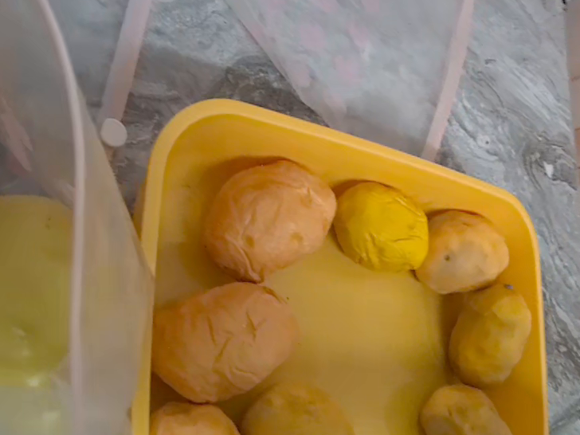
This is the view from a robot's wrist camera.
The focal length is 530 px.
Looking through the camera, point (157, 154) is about 0.28m away.
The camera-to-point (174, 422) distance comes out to 0.28m.
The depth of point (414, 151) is 0.48m.
